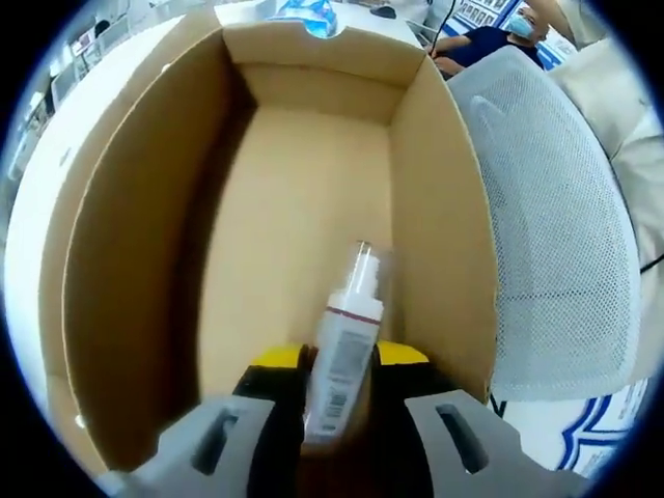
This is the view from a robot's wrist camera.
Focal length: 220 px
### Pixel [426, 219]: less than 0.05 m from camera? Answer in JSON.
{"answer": false}

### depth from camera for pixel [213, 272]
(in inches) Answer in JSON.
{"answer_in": 4.8}

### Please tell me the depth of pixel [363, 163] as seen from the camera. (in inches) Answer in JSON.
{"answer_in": 6.4}

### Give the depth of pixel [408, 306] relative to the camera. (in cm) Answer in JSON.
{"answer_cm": 12.1}

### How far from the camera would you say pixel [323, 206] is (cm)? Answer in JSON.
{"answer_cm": 14.7}

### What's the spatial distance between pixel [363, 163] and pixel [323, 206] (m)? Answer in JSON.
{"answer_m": 0.052}

